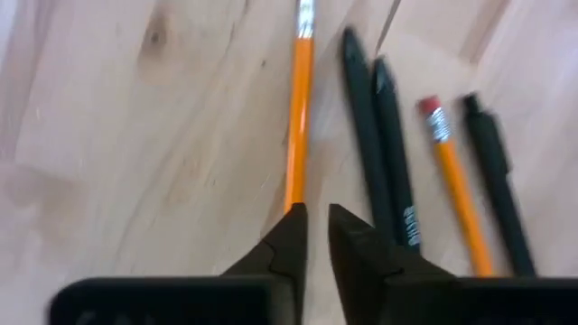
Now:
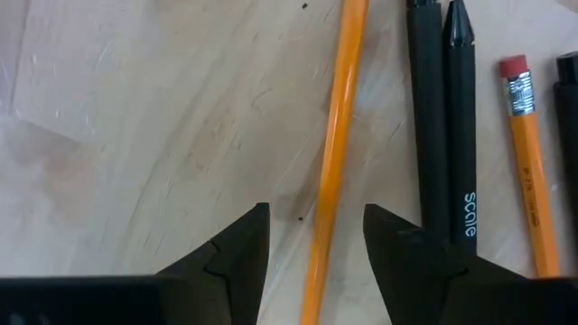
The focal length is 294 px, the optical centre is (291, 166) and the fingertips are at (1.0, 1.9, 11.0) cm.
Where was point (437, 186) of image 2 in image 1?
[381, 203]
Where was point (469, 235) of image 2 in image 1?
[411, 244]
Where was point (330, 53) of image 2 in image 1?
[286, 101]
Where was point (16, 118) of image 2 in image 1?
[16, 164]
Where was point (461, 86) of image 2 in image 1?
[390, 121]
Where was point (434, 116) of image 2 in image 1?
[373, 146]
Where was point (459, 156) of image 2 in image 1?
[396, 177]
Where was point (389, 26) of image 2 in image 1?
[331, 78]
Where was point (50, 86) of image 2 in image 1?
[49, 134]
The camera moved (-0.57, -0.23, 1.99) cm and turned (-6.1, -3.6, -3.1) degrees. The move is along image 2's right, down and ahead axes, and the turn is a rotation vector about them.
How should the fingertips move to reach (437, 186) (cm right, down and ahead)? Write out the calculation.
Same point in image 1: (381, 203)
Lens distortion: small
Without the rotation = (381, 203) rotated by (6.1, 3.6, 3.1) degrees = (399, 177)
Shift in x = 399 - 437 = -38 px
Pixels from centre = 399 - 291 = 108 px
Depth = (focal length * move right - pixels from centre * move ahead) / shift = (294 * (-0.57) - 108 * 1.99) / (-38) = (-167.58 - 214.92) / (-38) = -382.5 / (-38) = 10.1 cm
Right of the camera = (x - centre x) * depth / focal length = (437 - 291) * 10.1 / 294 = 5.0 cm
Down from the camera = (y - centre y) * depth / focal length = (186 - 166) * 10.1 / 294 = 0.7 cm
Offset = (right, down, depth) - fingertips = (5.0, 0.7, 10.1) - (1.0, 1.9, 11.0) = (4.0, -1.2, -0.9) cm
Is that point where the fingertips would close? maybe
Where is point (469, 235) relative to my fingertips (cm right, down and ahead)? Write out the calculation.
Same point in image 1: (411, 244)
Lens distortion: small
Without the rotation = (411, 244) rotated by (6.1, 3.6, 3.1) degrees = (426, 220)
Shift in x = 426 - 469 = -43 px
Pixels from centre = 426 - 291 = 135 px
Depth = (focal length * move right - pixels from centre * move ahead) / shift = (294 * (-0.57) - 135 * 1.99) / (-43) = (-167.58 - 268.65) / (-43) = -436.23 / (-43) = 10.1 cm
Right of the camera = (x - centre x) * depth / focal length = (469 - 291) * 10.1 / 294 = 6.1 cm
Down from the camera = (y - centre y) * depth / focal length = (235 - 166) * 10.1 / 294 = 2.4 cm
Offset = (right, down, depth) - fingertips = (6.1, 2.4, 10.1) - (1.0, 1.9, 11.0) = (5.1, 0.5, -0.9) cm
Is that point where the fingertips would close? no
